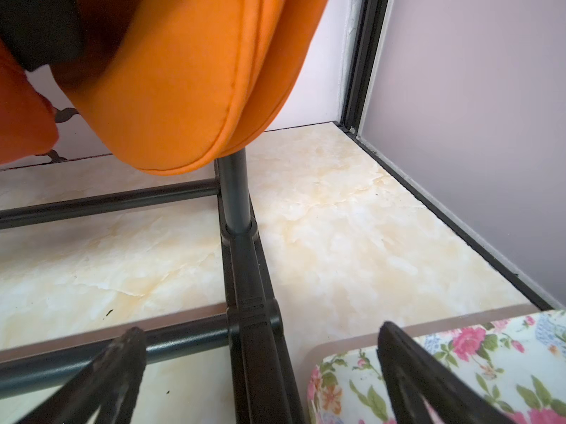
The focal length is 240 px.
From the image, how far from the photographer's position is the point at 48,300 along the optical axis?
19.7 centimetres

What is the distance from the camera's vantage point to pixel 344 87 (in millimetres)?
478

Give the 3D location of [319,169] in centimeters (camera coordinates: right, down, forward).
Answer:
(5.2, -6.0, 36.0)

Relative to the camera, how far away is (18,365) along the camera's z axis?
6.00 inches

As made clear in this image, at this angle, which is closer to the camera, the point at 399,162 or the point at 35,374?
the point at 35,374

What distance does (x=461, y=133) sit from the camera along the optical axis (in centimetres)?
32.5

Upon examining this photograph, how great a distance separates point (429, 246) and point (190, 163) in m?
0.256

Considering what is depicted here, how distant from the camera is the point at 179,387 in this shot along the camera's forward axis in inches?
6.40

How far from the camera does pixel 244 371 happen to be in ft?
0.466

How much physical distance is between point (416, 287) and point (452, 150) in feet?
0.685

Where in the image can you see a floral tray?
[482, 366]

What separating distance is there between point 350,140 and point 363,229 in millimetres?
210

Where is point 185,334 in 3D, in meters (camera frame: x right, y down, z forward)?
(-0.071, 0.083, 0.170)

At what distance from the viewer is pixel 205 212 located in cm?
28.5

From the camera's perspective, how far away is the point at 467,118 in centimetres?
31.5

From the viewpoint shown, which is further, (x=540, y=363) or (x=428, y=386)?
(x=540, y=363)

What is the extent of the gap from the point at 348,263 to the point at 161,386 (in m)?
0.181

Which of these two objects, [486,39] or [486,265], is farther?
[486,39]
